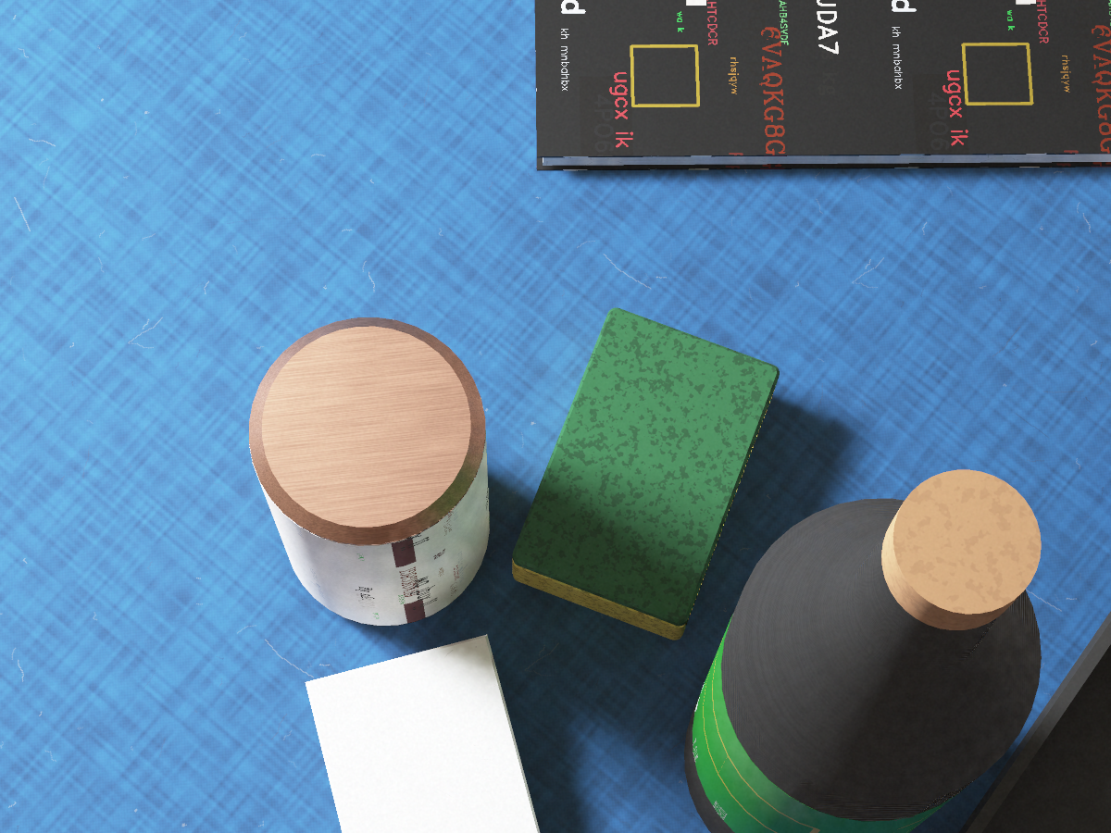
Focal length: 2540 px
the can at <374, 468> → pixel <559, 572> length: 10.6 centimetres
pixel <756, 496> → the bottle at <871, 664> length: 25.5 centimetres
pixel <1101, 34> → the sponge at <643, 473> length: 22.4 centimetres
pixel <705, 441> → pixel <813, 376> length: 5.8 centimetres
pixel <942, 627> → pixel <699, 813> length: 28.4 centimetres
the bottle at <871, 664> distance from lens: 57.4 centimetres
depth reading for the sponge at <643, 473>: 79.7 centimetres
